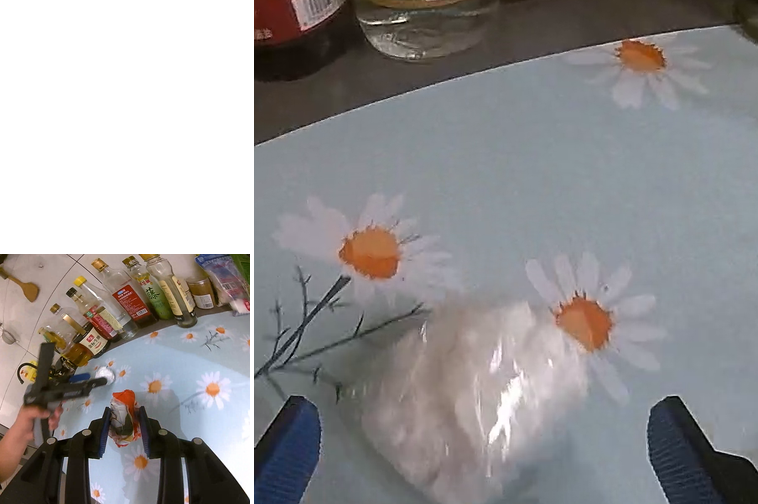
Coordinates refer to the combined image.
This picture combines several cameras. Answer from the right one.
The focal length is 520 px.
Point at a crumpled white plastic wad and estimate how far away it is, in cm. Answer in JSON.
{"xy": [472, 411], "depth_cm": 11.4}
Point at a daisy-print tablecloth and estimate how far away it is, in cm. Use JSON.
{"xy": [653, 180], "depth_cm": 18.8}
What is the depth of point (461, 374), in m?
0.116
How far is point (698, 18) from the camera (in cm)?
23.1
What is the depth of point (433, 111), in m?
0.202
